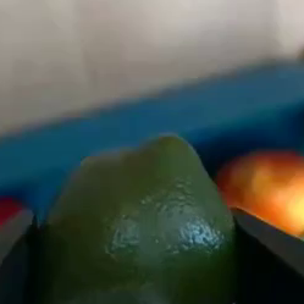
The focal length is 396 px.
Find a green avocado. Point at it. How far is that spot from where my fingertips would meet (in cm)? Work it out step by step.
Where the fingertips would meet: pixel (135, 230), depth ≈ 10.9 cm
Green avocado: pixel (130, 260), depth ≈ 8.0 cm
Forward = object depth - fingertip depth = 8.0 - 10.9 = -2.9 cm
Right of the fingertips ≈ -0.4 cm
Down from the fingertips ≈ 0.1 cm
Straight-line distance = √(forward² + right² + down²) = √((-2.9)² + (-0.4)² + 0.1²) = 2.9 cm
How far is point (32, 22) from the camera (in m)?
0.176
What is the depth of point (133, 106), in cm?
19.1
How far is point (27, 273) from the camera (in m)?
0.082
